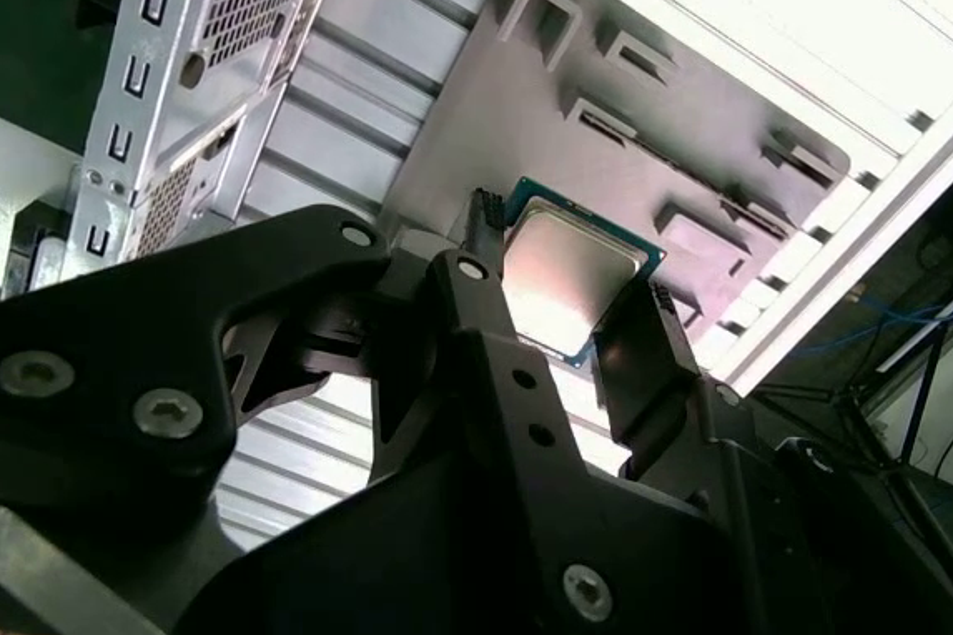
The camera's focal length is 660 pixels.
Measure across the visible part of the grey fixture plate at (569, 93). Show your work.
Real span ≈ 21.4 cm
Edges: (447, 81), (769, 258)
Span in the image = √((769 - 447)² + (258 - 81)²) = 367 px
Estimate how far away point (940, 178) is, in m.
0.377
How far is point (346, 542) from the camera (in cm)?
6.5
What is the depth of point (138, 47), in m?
0.177
